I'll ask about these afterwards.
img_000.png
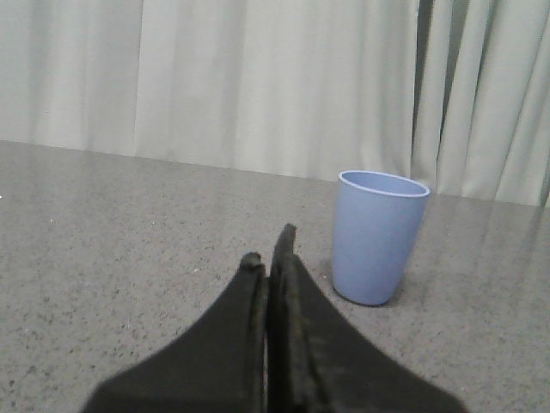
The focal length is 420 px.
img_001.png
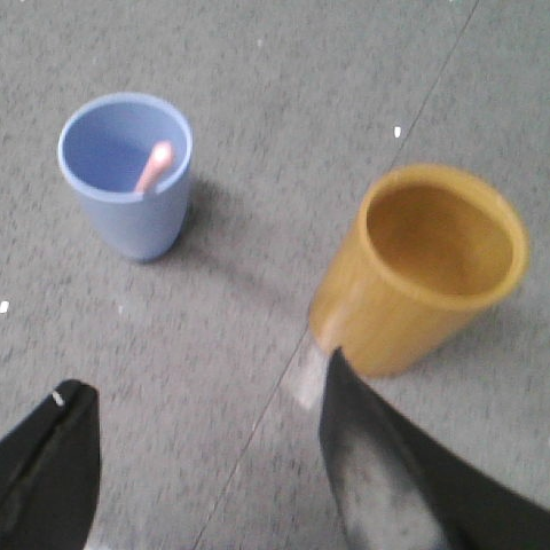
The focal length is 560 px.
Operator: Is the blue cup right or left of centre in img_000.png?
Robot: right
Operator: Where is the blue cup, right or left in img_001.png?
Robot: left
